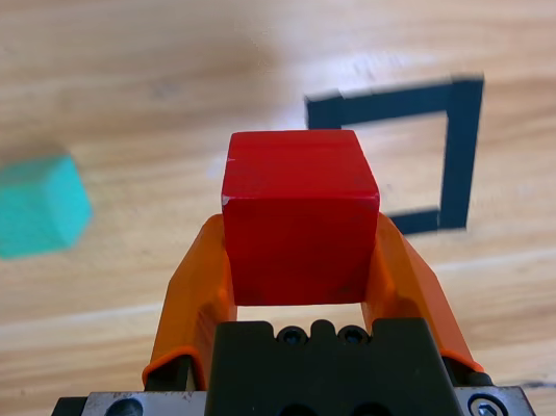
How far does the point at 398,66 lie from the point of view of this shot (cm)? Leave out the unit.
22.5
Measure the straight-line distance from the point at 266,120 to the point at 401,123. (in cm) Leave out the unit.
7.9
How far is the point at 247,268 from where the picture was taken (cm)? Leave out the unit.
11.7
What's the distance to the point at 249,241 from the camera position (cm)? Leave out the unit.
11.2
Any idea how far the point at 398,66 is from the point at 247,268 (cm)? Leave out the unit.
16.3
